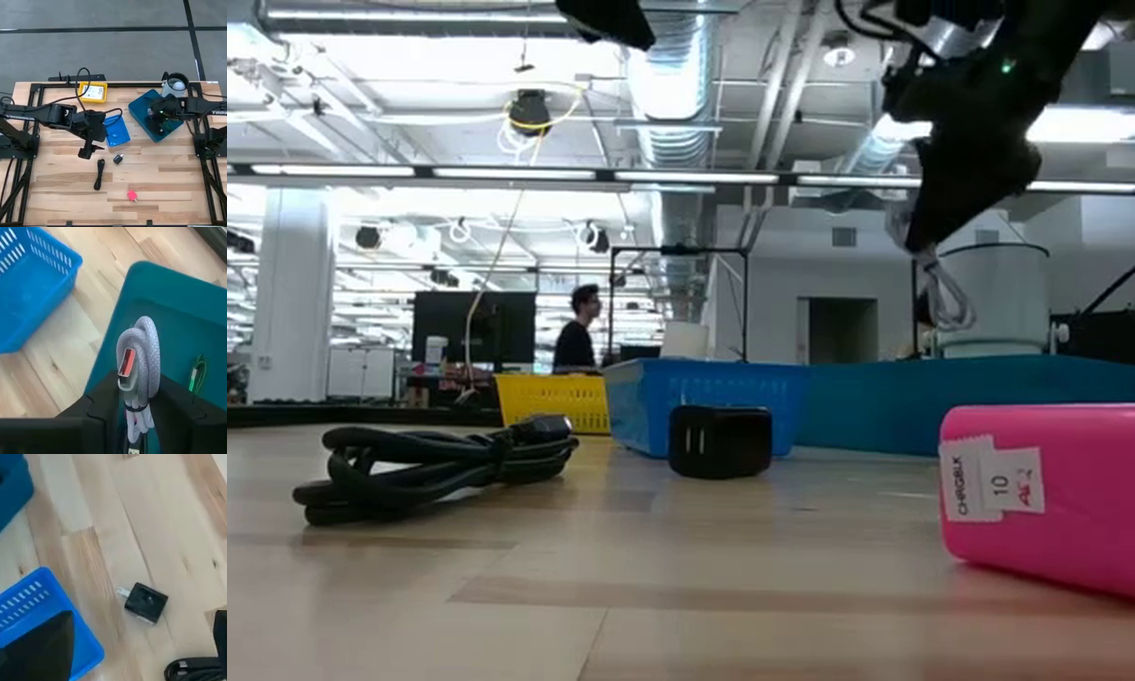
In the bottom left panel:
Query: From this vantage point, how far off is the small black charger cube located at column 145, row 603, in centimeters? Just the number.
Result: 32.1
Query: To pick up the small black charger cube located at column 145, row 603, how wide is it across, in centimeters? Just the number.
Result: 3.1
